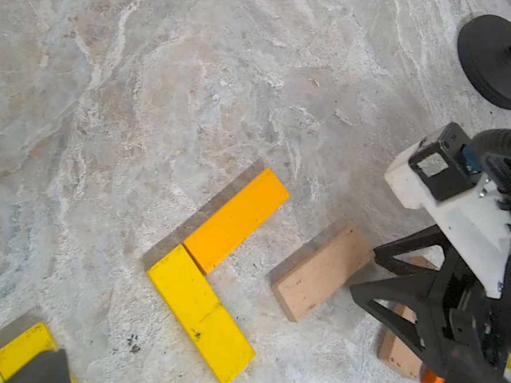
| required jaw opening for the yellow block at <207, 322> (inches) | 1.1 |
